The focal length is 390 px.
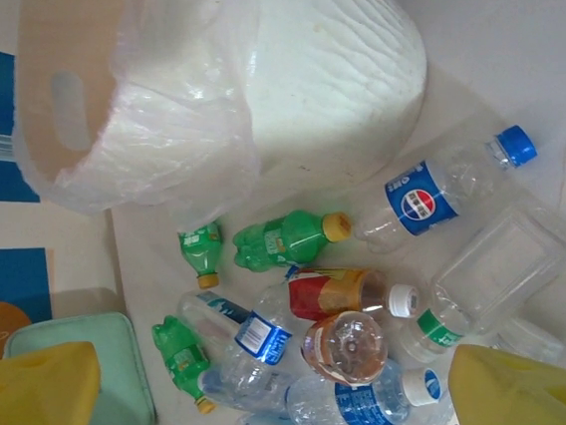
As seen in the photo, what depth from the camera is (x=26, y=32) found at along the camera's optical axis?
34.0 centimetres

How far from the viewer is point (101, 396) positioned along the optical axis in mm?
686

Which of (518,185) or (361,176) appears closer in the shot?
(518,185)

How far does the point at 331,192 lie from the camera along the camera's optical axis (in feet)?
1.52

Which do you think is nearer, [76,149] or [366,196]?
[76,149]

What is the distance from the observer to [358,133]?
336mm

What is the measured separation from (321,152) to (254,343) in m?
0.23

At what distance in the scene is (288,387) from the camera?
1.481ft

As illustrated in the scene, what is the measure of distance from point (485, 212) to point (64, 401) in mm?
352

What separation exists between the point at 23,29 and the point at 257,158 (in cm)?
26.2

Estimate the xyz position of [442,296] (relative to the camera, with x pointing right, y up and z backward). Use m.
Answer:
(0.131, -0.069, -0.322)

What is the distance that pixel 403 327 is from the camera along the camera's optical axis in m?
0.36

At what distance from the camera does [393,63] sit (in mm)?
330

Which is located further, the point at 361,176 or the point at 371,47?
the point at 361,176

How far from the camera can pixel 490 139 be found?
0.35 metres

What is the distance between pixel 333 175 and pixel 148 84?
22.9cm

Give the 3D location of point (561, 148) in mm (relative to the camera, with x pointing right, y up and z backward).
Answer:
(218, 50, -313)
